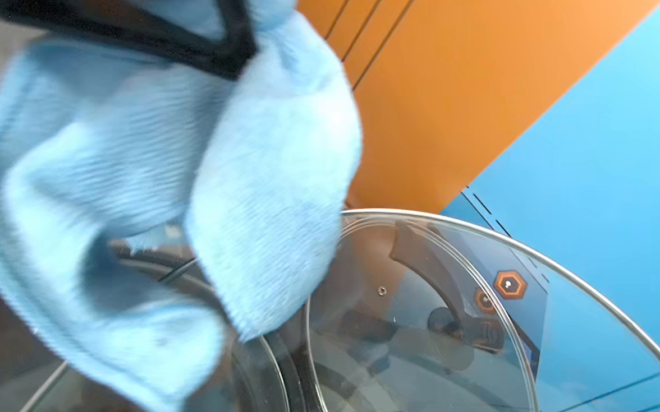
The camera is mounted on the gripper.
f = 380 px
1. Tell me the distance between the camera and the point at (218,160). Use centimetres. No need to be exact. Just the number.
14
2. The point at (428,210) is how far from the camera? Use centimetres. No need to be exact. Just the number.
53
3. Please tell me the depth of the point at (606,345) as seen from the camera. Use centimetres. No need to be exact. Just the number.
43
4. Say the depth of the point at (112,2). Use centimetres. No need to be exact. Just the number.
12
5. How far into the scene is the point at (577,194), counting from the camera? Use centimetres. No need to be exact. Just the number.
40
